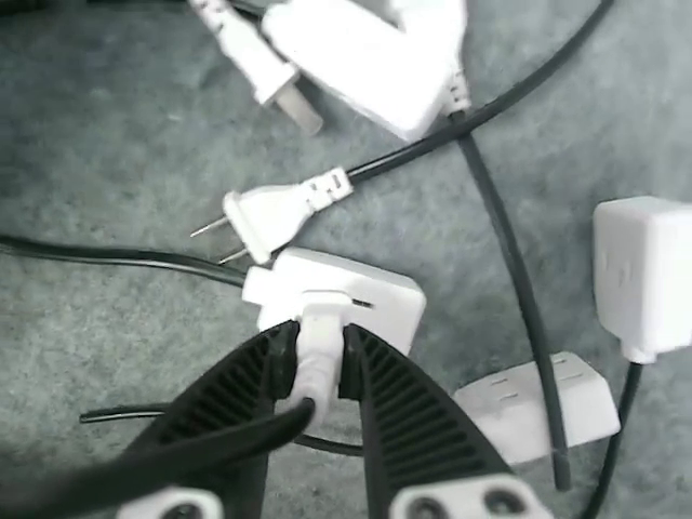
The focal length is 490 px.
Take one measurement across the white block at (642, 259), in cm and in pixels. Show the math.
Real size ≈ 5.8 cm
Opposite edges: (642, 197), (642, 363)
Apparent size = 363 - 197 = 166 px
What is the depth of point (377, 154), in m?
0.165
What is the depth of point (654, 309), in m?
0.155
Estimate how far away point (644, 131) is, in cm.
16.9
